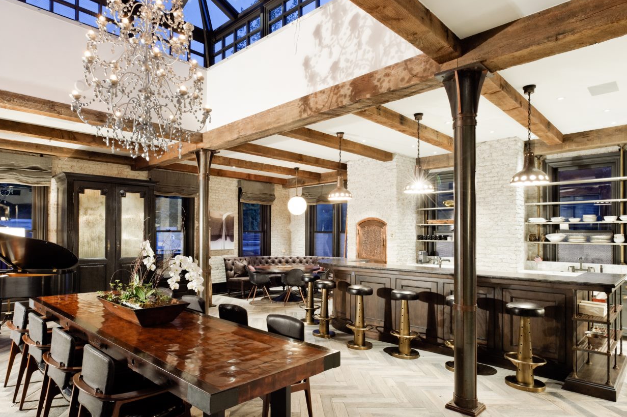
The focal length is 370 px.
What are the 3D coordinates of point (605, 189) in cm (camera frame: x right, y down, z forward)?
(465, -29, 651)

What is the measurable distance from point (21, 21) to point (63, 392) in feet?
14.2

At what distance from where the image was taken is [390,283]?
5.15 metres

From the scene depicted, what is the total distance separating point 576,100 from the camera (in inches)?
189

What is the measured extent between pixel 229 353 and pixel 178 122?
235cm

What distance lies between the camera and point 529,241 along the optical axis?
6.58 meters

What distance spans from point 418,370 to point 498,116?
351 cm

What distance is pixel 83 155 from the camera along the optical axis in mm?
6778

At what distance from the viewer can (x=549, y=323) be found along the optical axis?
4.08 metres

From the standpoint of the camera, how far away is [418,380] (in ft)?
12.6

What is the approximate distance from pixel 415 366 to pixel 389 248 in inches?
137

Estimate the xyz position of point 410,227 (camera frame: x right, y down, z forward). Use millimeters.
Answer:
(1947, 408, 7862)

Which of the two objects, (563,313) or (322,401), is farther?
(563,313)

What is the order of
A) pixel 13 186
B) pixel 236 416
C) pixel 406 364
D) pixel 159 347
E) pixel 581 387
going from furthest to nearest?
pixel 13 186, pixel 406 364, pixel 581 387, pixel 236 416, pixel 159 347

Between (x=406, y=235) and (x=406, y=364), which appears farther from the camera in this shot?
(x=406, y=235)

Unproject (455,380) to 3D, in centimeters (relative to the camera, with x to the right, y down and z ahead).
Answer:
(118, 145, 321)

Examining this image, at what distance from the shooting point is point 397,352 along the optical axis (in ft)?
15.2

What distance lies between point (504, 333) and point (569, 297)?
2.49 feet

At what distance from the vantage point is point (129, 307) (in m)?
2.74

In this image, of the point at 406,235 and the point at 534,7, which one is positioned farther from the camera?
the point at 406,235

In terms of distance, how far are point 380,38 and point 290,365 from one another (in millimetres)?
3155

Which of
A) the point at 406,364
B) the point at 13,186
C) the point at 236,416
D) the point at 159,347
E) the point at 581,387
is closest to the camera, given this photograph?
the point at 159,347

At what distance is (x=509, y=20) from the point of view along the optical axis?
3.06m
